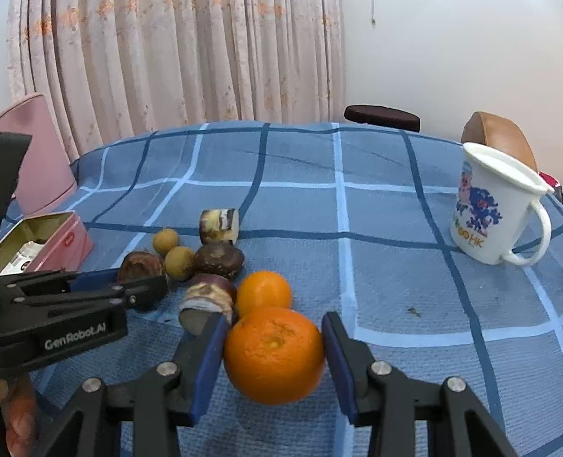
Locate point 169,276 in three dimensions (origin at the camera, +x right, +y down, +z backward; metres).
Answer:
(-0.089, 0.037, -0.191)

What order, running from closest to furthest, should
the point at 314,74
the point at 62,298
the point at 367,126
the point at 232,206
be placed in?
the point at 62,298
the point at 232,206
the point at 367,126
the point at 314,74

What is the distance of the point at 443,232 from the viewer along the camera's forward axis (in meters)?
0.240

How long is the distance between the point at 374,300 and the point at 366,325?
0.023 m

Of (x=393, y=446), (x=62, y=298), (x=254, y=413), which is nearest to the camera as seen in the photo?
(x=393, y=446)

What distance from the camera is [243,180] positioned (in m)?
0.336

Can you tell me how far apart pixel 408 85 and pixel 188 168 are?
234.7 cm

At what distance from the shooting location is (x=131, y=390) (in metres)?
0.060

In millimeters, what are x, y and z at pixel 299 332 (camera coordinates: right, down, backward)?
(7, 43, -101)

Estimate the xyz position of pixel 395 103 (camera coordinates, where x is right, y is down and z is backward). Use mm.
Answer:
(1049, -1176, -2066)

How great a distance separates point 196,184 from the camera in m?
0.333

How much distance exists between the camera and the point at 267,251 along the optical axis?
222mm

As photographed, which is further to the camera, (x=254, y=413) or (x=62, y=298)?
(x=254, y=413)

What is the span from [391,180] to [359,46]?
7.821 feet

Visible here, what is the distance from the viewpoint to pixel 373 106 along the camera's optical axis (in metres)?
2.016

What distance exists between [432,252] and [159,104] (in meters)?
1.290

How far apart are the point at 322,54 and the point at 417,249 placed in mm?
2188

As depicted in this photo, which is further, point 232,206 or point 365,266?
point 232,206

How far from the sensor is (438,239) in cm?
23.0

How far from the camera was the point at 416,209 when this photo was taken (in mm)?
272

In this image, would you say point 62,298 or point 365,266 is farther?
point 365,266

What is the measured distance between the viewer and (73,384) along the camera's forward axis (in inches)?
4.42

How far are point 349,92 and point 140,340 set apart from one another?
262.5cm
